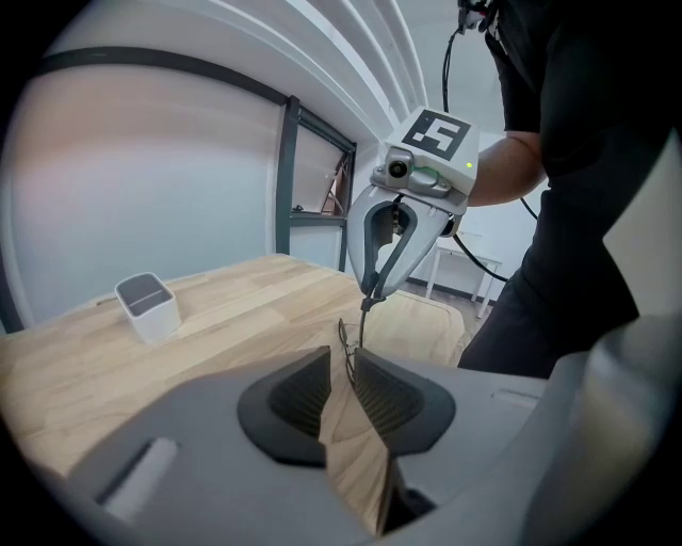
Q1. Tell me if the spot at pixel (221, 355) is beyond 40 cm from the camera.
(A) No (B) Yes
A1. A

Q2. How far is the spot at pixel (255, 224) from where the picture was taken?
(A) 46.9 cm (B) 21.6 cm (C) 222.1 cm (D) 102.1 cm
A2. D

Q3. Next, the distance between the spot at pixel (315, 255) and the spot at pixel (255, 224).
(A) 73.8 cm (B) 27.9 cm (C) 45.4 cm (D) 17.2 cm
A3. A

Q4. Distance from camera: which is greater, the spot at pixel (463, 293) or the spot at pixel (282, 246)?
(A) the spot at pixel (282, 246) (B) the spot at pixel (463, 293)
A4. B

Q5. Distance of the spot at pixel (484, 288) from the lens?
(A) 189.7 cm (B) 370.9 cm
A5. A

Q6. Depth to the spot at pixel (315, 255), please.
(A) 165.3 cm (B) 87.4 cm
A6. A

